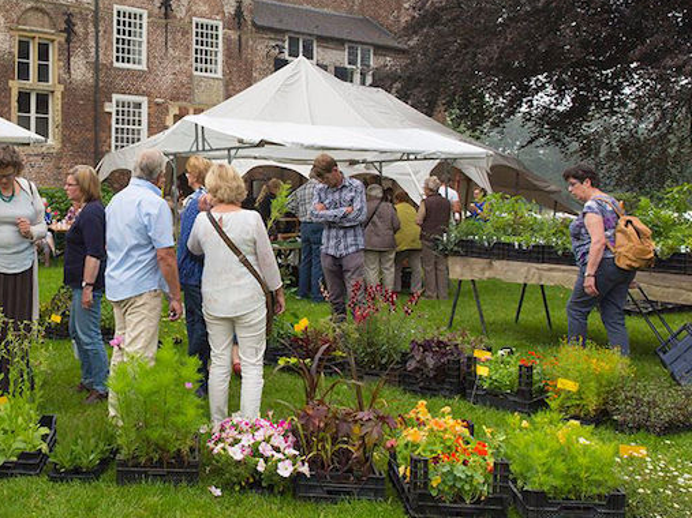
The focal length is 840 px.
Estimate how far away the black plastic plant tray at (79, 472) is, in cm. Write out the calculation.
Opposite edges: (47, 474), (107, 469)
True span ≈ 33.5 cm
Span in pixels = √((107 - 47)² + (474 - 469)²) = 60 px
Distance from the camera = focal length · true span / span in pixels = 840 · 33.5 / 60 = 469.0 cm
